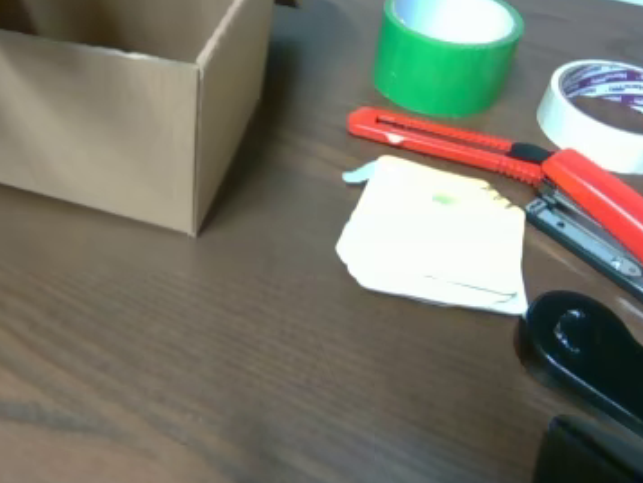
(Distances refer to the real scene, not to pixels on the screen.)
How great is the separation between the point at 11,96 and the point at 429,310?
0.22 metres

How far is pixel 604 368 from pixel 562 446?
0.18 meters

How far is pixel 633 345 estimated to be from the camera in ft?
0.86

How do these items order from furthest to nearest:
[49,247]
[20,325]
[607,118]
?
[607,118]
[49,247]
[20,325]

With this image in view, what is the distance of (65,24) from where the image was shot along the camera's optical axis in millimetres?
371

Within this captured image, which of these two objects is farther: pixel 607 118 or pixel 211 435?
pixel 607 118

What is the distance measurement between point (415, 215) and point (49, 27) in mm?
275

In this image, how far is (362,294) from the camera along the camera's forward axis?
0.926 feet

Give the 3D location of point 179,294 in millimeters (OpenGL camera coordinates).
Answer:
(-67, -25, -269)

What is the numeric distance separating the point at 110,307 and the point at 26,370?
45 mm

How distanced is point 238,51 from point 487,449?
207 millimetres

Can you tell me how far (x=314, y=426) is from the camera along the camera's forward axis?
0.23 metres

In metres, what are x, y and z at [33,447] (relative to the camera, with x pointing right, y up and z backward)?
(-0.110, -0.079, -0.211)

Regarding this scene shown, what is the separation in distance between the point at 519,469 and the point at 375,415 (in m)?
0.06

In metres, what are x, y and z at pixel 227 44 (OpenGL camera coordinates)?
(-0.042, 0.087, -0.257)

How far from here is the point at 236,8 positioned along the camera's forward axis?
0.26m

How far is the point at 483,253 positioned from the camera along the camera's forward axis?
283 mm

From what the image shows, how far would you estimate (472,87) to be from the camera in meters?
0.38

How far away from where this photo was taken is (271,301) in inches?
10.75

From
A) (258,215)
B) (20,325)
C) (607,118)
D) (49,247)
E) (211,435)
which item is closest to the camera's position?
(211,435)

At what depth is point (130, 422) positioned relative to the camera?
223 mm

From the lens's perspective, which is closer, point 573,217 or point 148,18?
point 573,217
